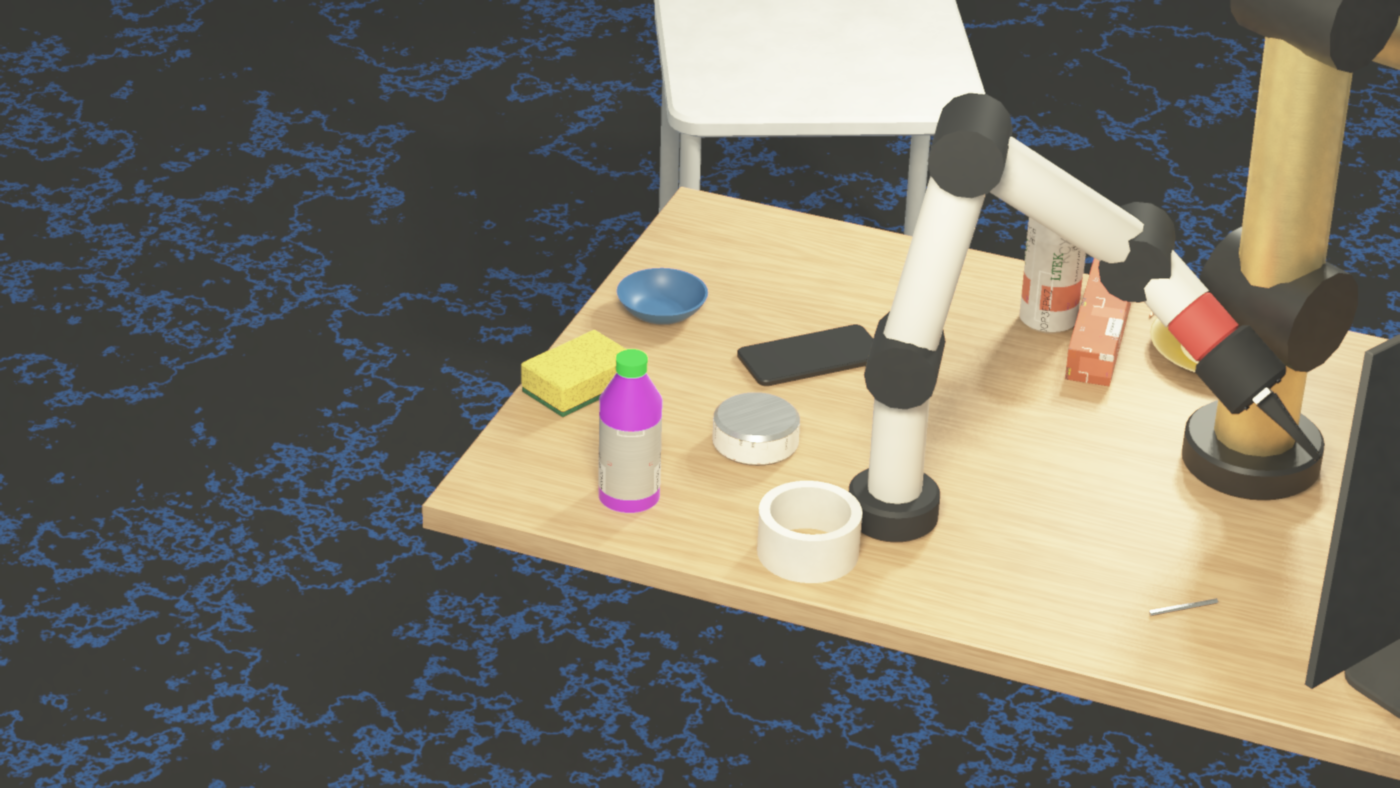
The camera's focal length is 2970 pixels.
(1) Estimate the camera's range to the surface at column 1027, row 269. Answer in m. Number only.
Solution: 3.08
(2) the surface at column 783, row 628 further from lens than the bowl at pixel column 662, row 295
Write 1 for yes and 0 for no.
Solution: 1
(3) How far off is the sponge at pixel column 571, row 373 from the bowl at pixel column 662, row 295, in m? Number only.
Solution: 0.22
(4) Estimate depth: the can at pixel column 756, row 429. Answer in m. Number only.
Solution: 2.88
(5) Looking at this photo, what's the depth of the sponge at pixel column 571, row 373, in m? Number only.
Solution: 2.95
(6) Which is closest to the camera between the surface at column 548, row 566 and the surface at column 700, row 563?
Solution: surface at column 700, row 563
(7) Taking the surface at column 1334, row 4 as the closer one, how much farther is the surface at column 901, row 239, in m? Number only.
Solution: 0.70
